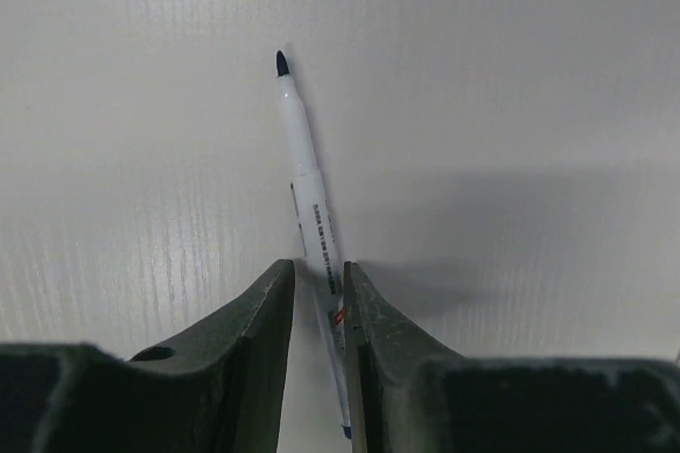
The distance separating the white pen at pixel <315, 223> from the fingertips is 0.7 inches.
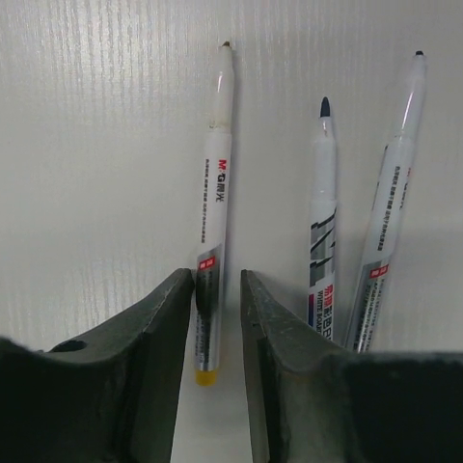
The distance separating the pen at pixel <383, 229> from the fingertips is 2.4 inches.
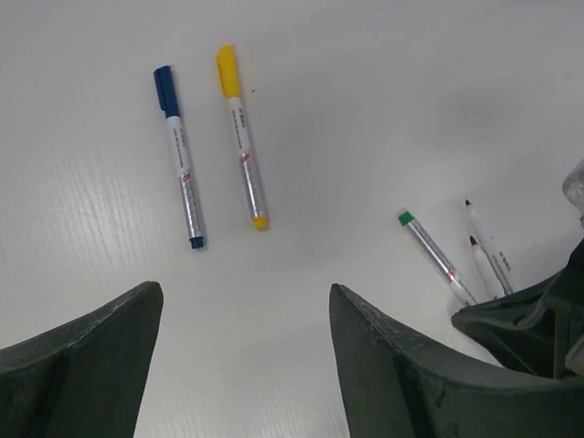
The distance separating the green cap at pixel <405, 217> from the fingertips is 7.1 inches.
